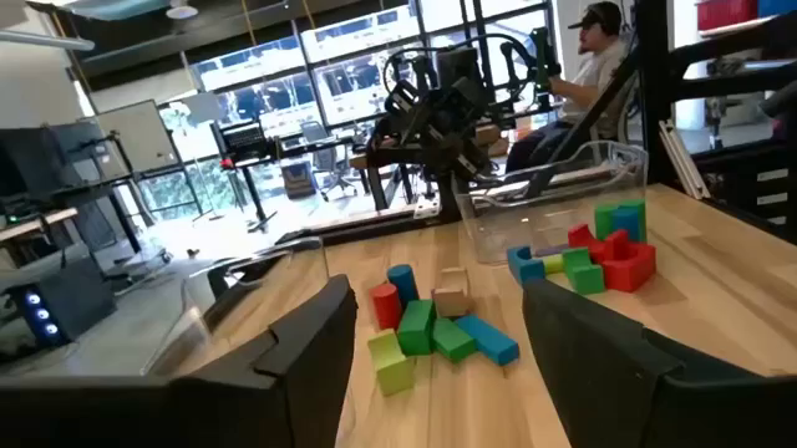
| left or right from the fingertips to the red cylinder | left |
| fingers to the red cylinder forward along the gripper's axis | 0.28 m |
